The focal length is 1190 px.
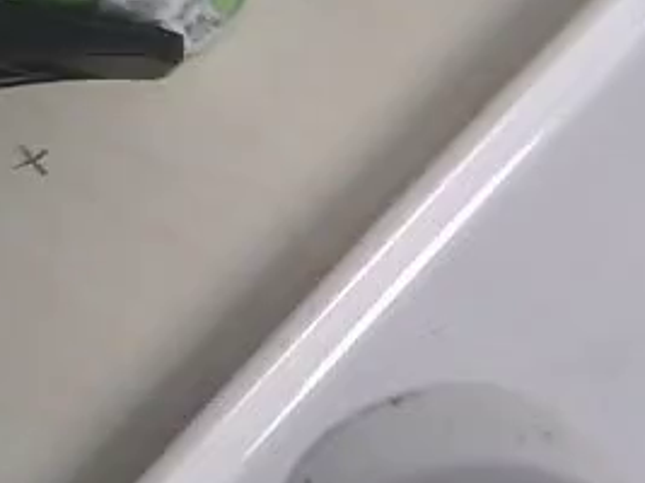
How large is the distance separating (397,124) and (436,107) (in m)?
0.012

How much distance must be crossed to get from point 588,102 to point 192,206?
111 mm

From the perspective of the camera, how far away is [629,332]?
312mm

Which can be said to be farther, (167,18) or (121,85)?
(121,85)

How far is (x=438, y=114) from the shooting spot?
1.066ft

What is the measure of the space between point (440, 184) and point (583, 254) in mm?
43

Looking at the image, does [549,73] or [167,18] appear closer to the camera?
[167,18]

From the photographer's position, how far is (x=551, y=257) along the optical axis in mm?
316

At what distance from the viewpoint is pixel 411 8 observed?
0.329 meters

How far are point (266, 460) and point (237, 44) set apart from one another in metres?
0.112

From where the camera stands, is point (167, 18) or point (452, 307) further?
point (452, 307)

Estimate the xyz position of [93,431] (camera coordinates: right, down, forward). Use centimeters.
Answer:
(-6.0, 5.0, 32.0)

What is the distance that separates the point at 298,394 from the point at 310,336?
0.016 m

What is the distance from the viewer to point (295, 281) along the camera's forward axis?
322 mm

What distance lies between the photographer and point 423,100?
0.326 meters

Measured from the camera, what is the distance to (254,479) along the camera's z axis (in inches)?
12.33

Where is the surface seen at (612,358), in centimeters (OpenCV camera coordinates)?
(7.7, 3.1, 31.1)

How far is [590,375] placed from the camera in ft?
1.021

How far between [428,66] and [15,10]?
0.368ft

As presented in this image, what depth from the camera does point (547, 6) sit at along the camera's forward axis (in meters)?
0.327

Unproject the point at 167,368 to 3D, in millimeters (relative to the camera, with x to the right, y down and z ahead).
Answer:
(-41, 34, 321)
